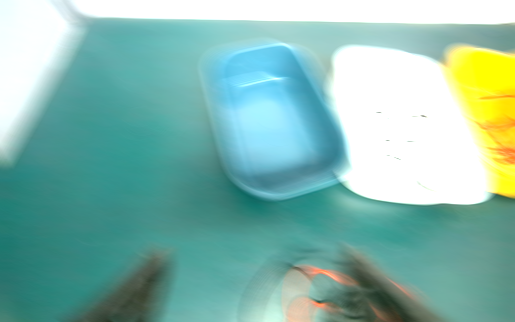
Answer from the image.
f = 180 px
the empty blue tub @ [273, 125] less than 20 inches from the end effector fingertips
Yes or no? yes
